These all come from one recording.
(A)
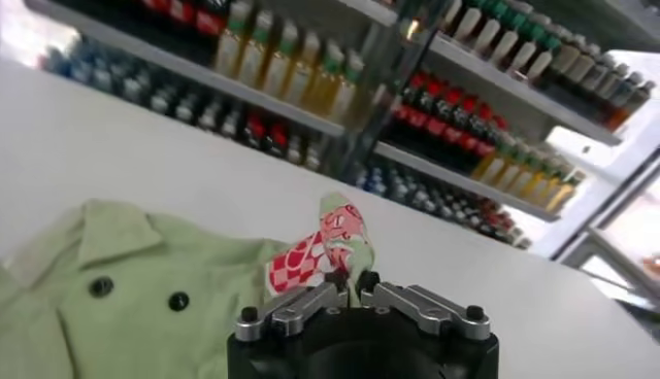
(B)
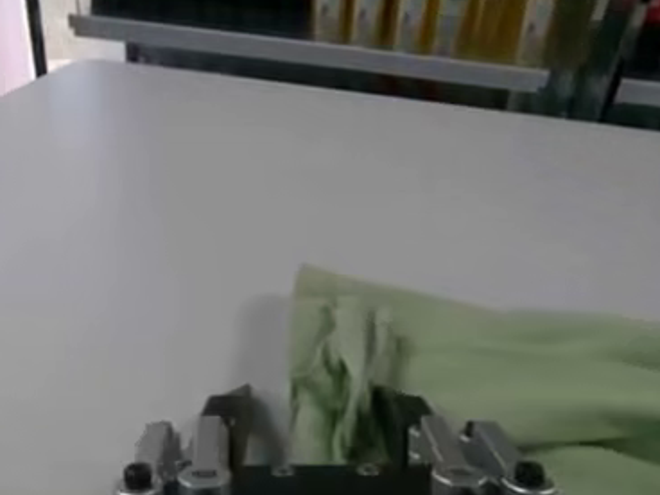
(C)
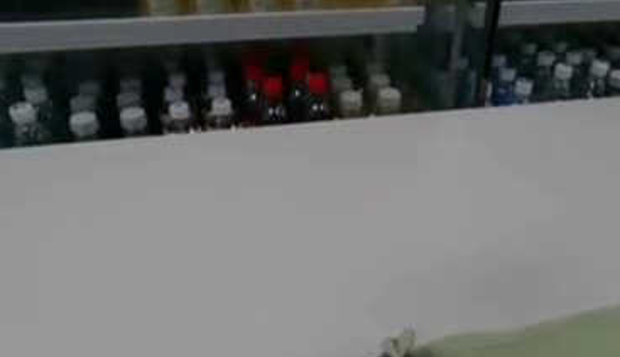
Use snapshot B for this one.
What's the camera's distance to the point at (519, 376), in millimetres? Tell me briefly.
Depth: 258 millimeters.
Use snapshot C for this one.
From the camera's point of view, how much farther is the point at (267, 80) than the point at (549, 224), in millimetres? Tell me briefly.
Something like 637 millimeters.
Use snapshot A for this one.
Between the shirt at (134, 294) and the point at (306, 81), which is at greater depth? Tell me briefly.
I'd go with the point at (306, 81).
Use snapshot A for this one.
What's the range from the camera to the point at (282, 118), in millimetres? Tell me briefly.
The point at (282, 118) sits about 1214 millimeters away.
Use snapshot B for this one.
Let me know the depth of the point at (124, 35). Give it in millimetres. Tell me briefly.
Looks like 1099 millimeters.
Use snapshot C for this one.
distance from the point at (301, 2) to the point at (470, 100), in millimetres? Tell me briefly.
306 millimeters or so.
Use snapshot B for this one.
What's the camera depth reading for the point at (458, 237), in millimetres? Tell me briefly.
Roughly 384 millimeters from the viewpoint.
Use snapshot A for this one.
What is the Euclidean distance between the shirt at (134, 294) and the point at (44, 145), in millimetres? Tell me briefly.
Approximately 214 millimeters.
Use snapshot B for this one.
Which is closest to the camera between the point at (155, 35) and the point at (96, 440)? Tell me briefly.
The point at (96, 440), I think.
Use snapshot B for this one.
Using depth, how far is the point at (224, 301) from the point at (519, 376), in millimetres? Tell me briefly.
Best guess: 143 millimeters.
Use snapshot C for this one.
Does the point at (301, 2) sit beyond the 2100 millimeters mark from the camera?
no
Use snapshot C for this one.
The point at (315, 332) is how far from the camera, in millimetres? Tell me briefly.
Around 245 millimeters.
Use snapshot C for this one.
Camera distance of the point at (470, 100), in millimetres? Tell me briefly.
It's 900 millimeters away.
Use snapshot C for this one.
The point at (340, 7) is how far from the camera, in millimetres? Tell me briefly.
Its depth is about 896 millimeters.
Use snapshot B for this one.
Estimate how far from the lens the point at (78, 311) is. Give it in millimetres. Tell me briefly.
Around 276 millimeters.
